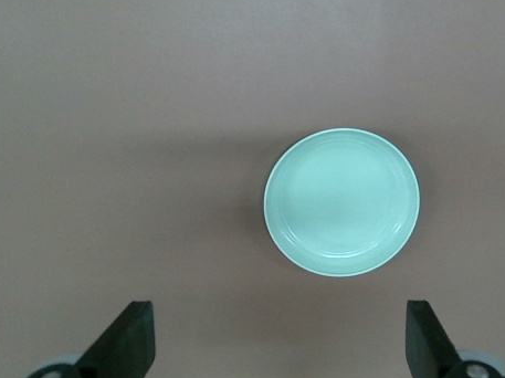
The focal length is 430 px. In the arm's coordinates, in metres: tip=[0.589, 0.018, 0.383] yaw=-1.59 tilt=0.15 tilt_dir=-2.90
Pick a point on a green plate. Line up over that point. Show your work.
Green plate: pixel (343, 196)
Going straight down, the gripper lands at: (288, 128)
Offset right in the image: about 0.068 m
Offset up in the image: about -0.091 m
Image right, in the arm's axes = (cos(yaw), sin(yaw)) = (cos(-1.59), sin(-1.59)) = (-0.019, -1.000)
Image up, in the arm's axes = (-sin(yaw), cos(yaw)) = (1.000, -0.019)
Move = offset right * image right + offset up * image up = 0.068 * (-0.019, -1.000) + (-0.091) * (1.000, -0.019) = (-0.092, -0.066) m
Target = tip + move = (0.589, 0.018) + (-0.092, -0.066) = (0.497, -0.048) m
Distance to move = sqrt((-0.092)^2 + (-0.066)^2) = 0.113 m
Lined up to begin with (within 0.02 m)? 0.113 >= 0.02, so no
